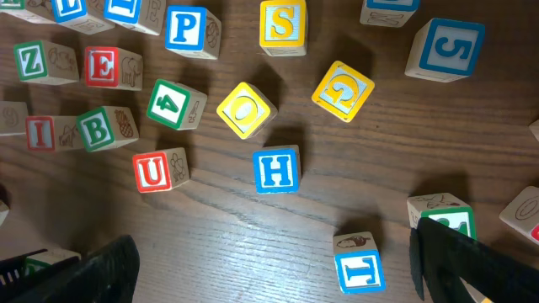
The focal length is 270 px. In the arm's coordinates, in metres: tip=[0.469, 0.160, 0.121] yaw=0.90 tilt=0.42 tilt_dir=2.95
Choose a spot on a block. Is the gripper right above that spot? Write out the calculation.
Block: pixel (283, 13)
Going straight down, the gripper lands at: (295, 192)
Error right in the picture ≈ -0.008 m
Error up in the picture ≈ 0.119 m
Picture right, in the arm's axes = (cos(yaw), sin(yaw)) = (cos(0.90), sin(0.90)) = (0.622, 0.783)
Picture up, in the arm's axes = (-sin(yaw), cos(yaw)) = (-0.783, 0.622)
Move = error right · picture right + error up · picture up = -0.008 · (0.622, 0.783) + 0.119 · (-0.783, 0.622) = (-0.098, 0.068) m
Goal = tip + move = (0.469, 0.160) + (-0.098, 0.068) = (0.371, 0.228) m
Distance to move = √((-0.098)² + 0.068²) = 0.119 m
Lined up (within 0.02 m)? 0.119 ≥ 0.02, so no
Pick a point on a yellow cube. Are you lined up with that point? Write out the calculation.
Yellow cube: pixel (345, 87)
Going straight down, the gripper lands at: (295, 192)
Error right in the picture ≈ 0.032 m
Error up in the picture ≈ 0.070 m
Picture right, in the arm's axes = (cos(yaw), sin(yaw)) = (cos(0.90), sin(0.90)) = (0.622, 0.783)
Picture up, in the arm's axes = (-sin(yaw), cos(yaw)) = (-0.783, 0.622)
Move = error right · picture right + error up · picture up = 0.032 · (0.622, 0.783) + 0.070 · (-0.783, 0.622) = (-0.035, 0.069) m
Goal = tip + move = (0.469, 0.160) + (-0.035, 0.069) = (0.434, 0.229) m
Distance to move = √((-0.035)² + 0.069²) = 0.077 m
Lined up (within 0.02 m)? 0.077 ≥ 0.02, so no
